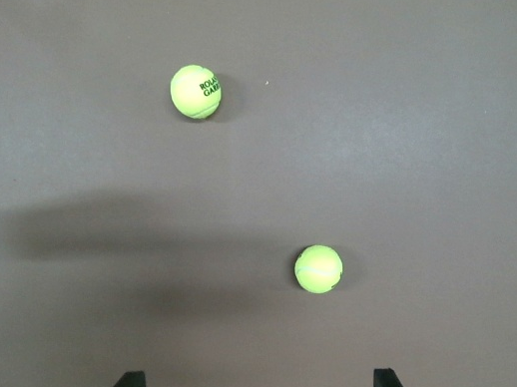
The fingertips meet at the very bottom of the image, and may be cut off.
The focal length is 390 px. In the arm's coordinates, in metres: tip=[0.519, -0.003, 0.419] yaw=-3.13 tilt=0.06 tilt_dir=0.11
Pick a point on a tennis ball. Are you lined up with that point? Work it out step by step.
Tennis ball: at (196, 90)
Where the gripper would land: (293, 240)
Offset right in the image ≈ -0.123 m
Offset up in the image ≈ 0.207 m
Image right, in the arm's axes = (cos(yaw), sin(yaw)) = (cos(-3.13), sin(-3.13)) = (-1.000, -0.012)
Image up, in the arm's axes = (-sin(yaw), cos(yaw)) = (0.012, -1.000)
Move = offset right × image right + offset up × image up = -0.123 × (-1.000, -0.012) + 0.207 × (0.012, -1.000) = (0.125, -0.206) m
Goal = tip + move = (0.519, -0.003) + (0.125, -0.206) = (0.644, -0.209) m
Length of the move = √(0.125² + (-0.206)²) = 0.241 m
Lined up (within 0.02 m)? 0.241 ≥ 0.02, so no
